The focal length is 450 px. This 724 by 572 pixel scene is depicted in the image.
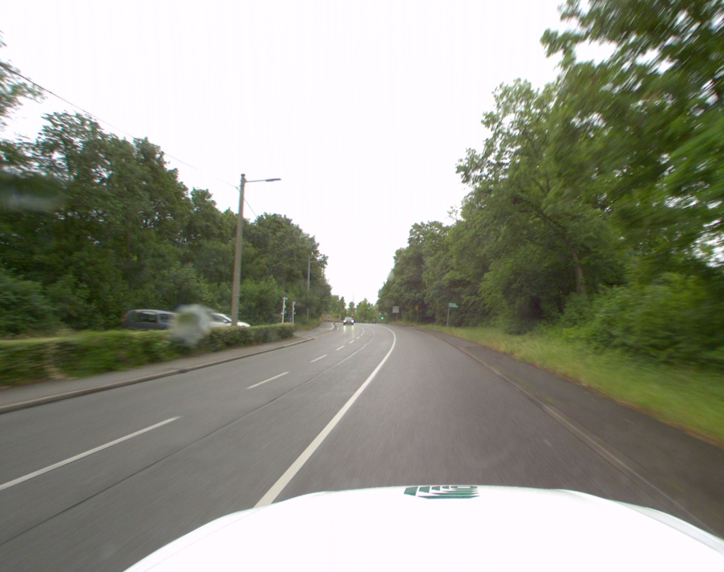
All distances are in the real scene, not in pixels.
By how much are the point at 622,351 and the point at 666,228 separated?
20.1 feet

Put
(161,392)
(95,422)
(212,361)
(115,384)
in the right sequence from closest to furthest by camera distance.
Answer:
(95,422)
(161,392)
(115,384)
(212,361)

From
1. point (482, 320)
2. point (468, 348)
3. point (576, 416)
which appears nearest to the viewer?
point (576, 416)

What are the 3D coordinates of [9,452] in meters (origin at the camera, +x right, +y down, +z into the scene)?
(-4.03, 1.96, 5.92)

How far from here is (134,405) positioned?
8840 mm

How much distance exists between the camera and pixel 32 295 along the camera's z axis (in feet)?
93.5

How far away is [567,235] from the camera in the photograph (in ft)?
66.5

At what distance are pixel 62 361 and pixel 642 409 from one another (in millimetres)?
13102

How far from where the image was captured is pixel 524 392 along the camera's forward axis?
8143 millimetres

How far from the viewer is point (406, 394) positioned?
346 inches

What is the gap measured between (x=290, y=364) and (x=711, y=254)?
1333cm

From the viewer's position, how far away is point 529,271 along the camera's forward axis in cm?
2297

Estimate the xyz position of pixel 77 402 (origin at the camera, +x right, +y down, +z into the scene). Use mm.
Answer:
(-5303, 2236, 9495)

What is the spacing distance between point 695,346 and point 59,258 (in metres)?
35.2

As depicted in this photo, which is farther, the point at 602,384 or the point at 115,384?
the point at 115,384

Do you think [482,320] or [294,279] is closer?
[482,320]

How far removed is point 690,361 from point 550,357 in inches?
138

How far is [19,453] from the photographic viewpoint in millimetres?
5870

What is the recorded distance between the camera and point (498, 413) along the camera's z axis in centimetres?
673

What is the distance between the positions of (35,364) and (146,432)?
6489mm

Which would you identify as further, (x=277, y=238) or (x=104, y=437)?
(x=277, y=238)

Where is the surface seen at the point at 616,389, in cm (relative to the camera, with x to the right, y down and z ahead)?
(448, 179, 713)

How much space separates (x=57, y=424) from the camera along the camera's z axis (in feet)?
24.6
